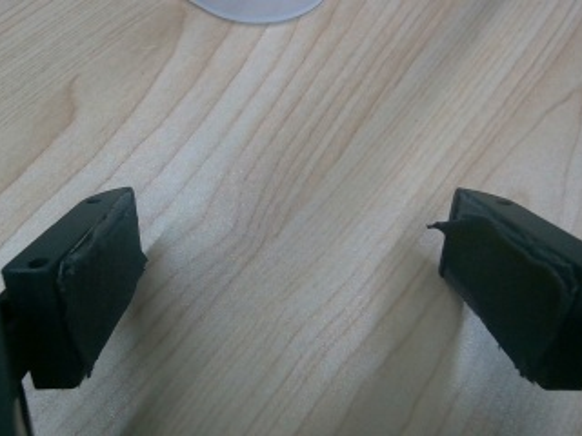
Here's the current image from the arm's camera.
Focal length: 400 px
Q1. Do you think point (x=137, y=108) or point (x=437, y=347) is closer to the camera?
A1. point (x=437, y=347)

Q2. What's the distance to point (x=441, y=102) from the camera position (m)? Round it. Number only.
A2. 0.13

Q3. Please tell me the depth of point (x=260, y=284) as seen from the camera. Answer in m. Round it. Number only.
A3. 0.10

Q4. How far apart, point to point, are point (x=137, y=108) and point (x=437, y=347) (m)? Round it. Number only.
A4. 0.11

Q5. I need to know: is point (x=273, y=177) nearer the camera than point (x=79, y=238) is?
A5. no

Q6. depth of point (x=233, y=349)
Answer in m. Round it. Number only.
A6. 0.09

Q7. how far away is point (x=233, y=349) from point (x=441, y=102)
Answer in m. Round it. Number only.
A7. 0.10

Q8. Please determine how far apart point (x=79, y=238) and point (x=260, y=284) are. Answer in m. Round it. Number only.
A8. 0.05

